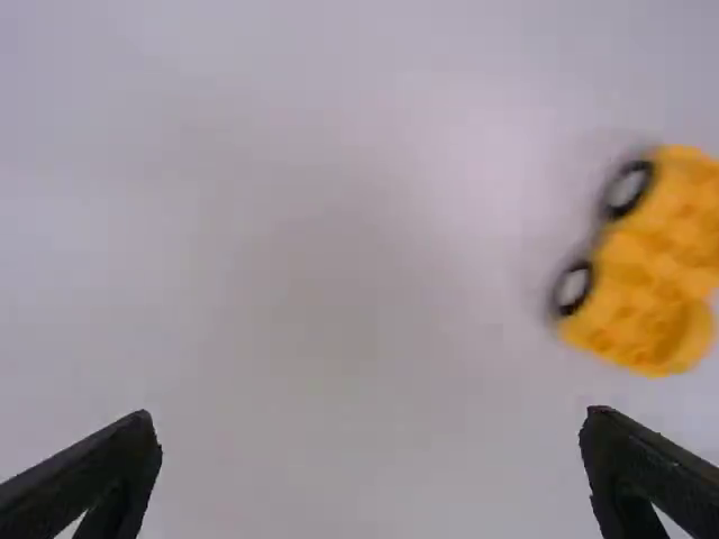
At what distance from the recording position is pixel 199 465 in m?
0.245

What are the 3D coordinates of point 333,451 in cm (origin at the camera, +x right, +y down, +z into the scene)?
(-2.0, 9.7, 23.8)

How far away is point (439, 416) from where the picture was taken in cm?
23.1

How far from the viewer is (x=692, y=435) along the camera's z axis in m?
0.225

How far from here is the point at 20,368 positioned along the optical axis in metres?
0.240

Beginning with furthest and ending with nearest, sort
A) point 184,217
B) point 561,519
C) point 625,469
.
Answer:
point 561,519, point 184,217, point 625,469

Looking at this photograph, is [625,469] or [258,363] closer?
[625,469]

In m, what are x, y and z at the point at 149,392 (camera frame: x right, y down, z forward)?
(-0.120, 0.065, 0.238)

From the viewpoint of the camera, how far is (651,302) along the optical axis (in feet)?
0.615

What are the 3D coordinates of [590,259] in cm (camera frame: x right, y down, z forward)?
(9.9, -0.6, 19.6)

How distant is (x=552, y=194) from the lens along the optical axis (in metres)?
0.205

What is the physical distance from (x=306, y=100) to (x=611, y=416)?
17.7cm

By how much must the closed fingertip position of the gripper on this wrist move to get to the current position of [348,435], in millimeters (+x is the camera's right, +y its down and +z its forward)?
(-11, 52, 141)

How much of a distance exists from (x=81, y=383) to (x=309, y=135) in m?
0.184

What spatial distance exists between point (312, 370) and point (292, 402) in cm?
2.2

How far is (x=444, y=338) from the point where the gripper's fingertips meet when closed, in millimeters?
132

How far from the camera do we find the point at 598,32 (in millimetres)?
190

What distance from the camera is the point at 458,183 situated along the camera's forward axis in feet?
0.677

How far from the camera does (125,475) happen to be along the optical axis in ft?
0.269

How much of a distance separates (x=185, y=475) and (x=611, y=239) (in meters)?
0.253

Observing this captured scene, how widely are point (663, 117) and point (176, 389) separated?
0.901ft

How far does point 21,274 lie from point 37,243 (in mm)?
20

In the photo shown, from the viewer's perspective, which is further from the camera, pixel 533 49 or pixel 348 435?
pixel 348 435

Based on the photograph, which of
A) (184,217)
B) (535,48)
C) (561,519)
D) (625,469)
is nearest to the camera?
(625,469)

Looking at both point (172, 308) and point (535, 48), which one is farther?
point (172, 308)

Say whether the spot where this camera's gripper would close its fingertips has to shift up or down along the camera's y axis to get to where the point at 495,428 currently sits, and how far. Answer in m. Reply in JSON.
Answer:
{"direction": "down", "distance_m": 0.047}

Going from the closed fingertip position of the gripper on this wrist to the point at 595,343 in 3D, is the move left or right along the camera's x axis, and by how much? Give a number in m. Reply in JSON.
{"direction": "right", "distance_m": 0.102}
